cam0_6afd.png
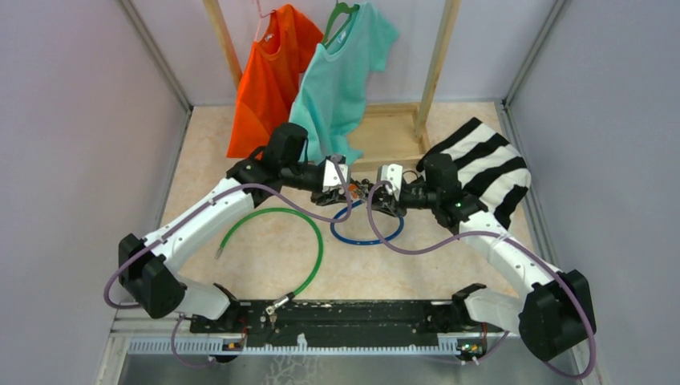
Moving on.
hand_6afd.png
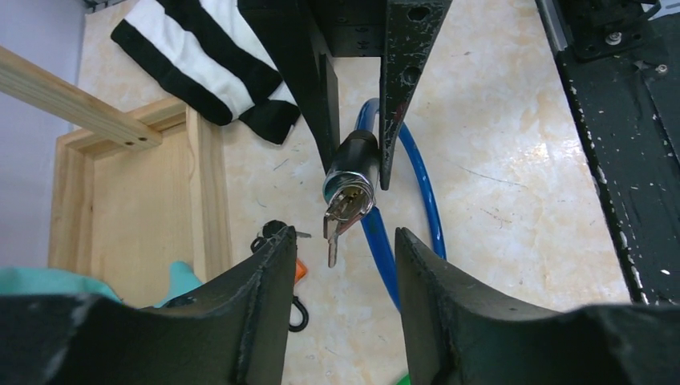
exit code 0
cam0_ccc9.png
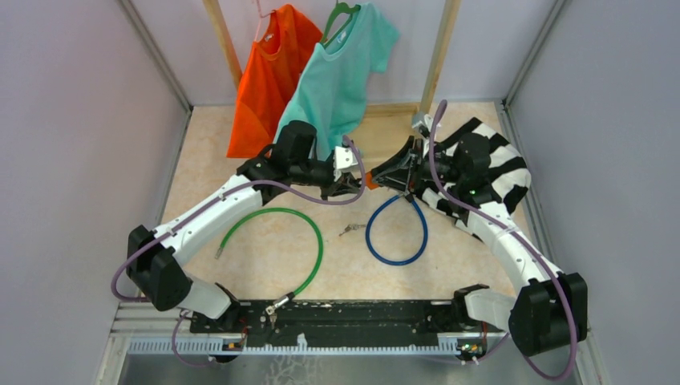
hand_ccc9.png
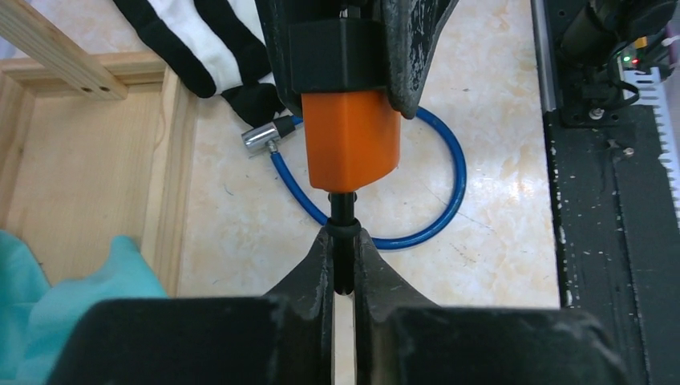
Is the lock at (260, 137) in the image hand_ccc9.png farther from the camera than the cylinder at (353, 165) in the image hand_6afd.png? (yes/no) yes
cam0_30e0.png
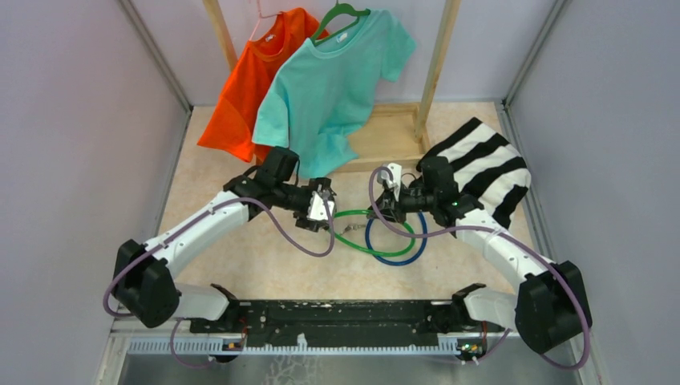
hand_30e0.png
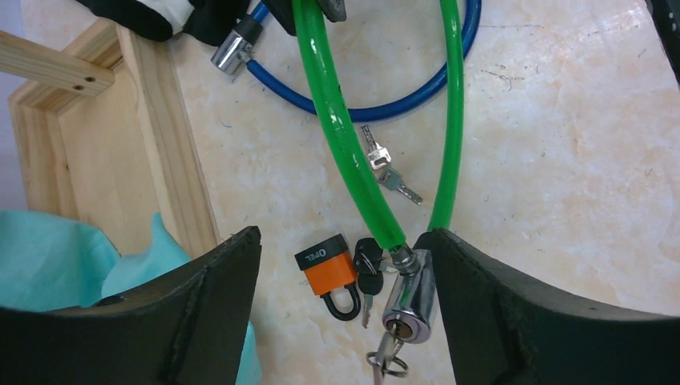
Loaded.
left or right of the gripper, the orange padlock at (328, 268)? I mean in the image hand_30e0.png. left
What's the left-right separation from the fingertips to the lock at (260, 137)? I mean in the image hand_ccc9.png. 0.098 m to the left
